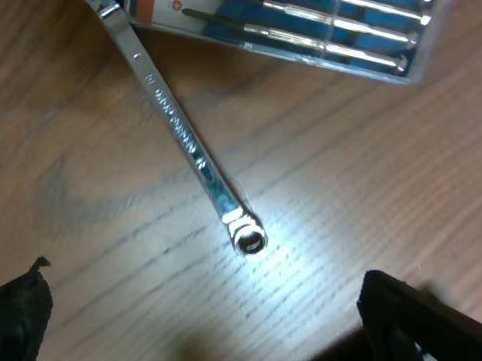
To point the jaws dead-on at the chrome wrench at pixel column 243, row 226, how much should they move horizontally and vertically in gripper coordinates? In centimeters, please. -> It's 2.2 centimeters to the right and 2.6 centimeters down.
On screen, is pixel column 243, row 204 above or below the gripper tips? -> In the picture, pixel column 243, row 204 is above the gripper tips.
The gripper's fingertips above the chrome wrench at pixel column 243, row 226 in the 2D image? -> No.
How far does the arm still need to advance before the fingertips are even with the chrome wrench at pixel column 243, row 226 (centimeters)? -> Still 8.0 centimeters.
